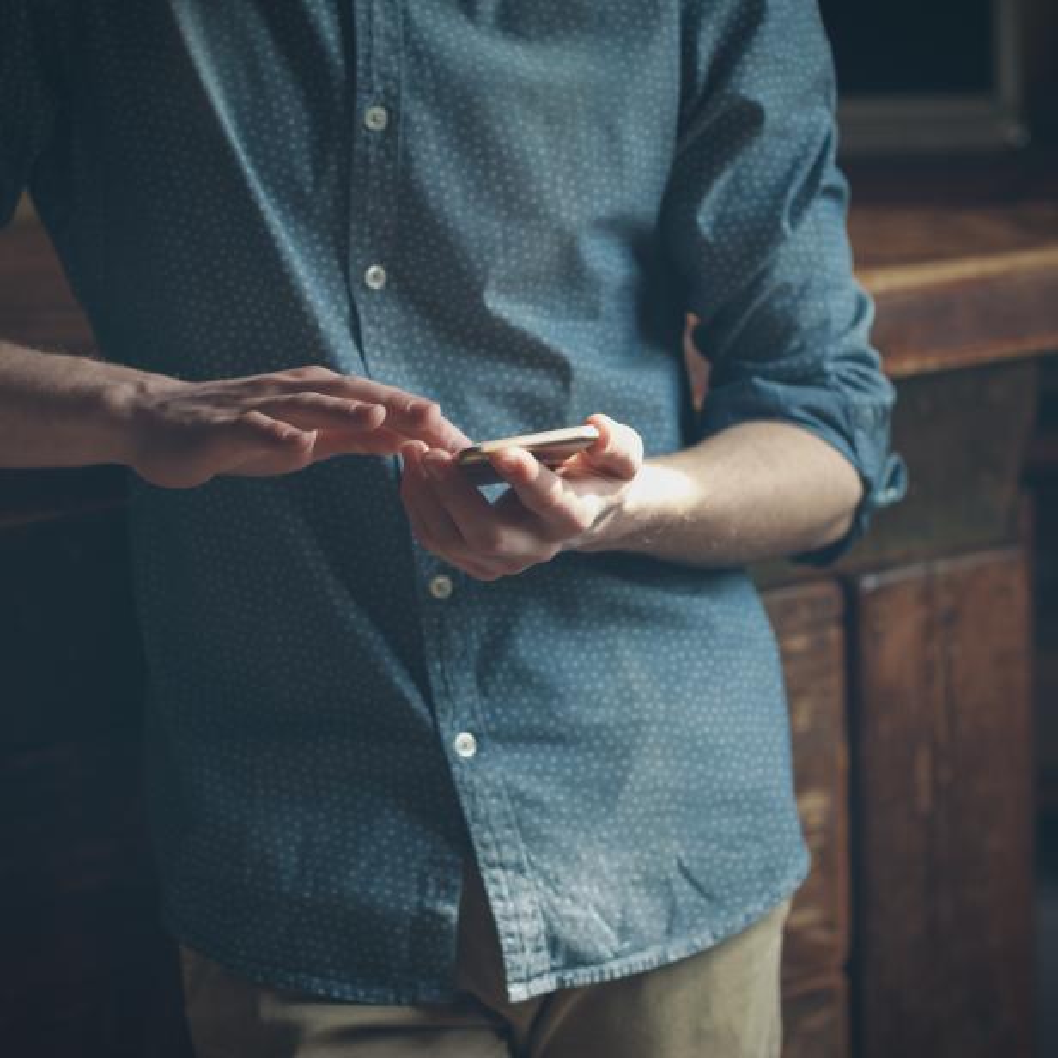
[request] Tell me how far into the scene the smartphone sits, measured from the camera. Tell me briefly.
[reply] In this image, the depth of the smartphone is roughly 1.42 meters.
